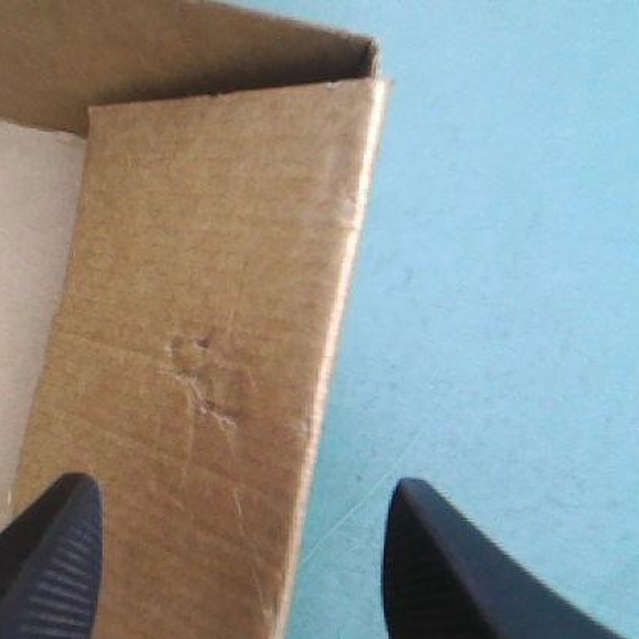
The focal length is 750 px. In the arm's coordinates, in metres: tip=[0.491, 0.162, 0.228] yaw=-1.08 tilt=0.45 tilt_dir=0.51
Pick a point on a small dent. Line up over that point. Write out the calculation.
Small dent: at (207, 376)
Going straight down, the gripper lands at: (240, 495)
Error right in the picture: about -0.008 m
Error up in the picture: about 0.026 m
Picture right, in the arm's axes = (cos(yaw), sin(yaw)) = (cos(-1.08), sin(-1.08)) = (0.471, -0.882)
Picture up, in the arm's axes = (-sin(yaw), cos(yaw)) = (0.882, 0.471)
Move = error right * picture right + error up * picture up = -0.008 * (0.471, -0.882) + 0.026 * (0.882, 0.471) = (0.019, 0.019) m
New position = tip + move = (0.491, 0.162) + (0.019, 0.019) = (0.510, 0.181) m
Length of the move = sqrt(0.019^2 + 0.019^2) = 0.027 m
Lined up before the move (within 0.02 m)? 0.027 >= 0.02, so no
